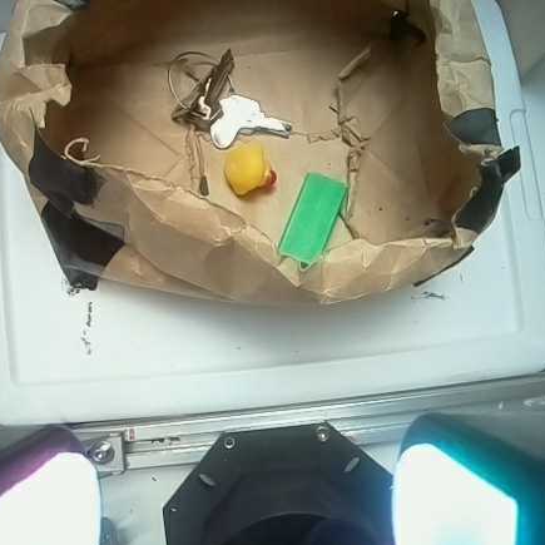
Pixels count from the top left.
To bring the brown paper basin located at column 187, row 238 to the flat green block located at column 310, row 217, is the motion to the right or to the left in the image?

Right.

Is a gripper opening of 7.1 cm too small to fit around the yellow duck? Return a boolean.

False

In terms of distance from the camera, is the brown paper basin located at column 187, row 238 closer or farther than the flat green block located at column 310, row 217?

Closer.

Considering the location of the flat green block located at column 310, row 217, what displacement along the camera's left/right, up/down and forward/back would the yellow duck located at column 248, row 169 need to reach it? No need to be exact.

4 cm right / 3 cm down / 0 cm forward.

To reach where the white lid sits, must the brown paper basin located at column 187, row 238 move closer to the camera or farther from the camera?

Farther.

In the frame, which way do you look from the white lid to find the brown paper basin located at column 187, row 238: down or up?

Up.

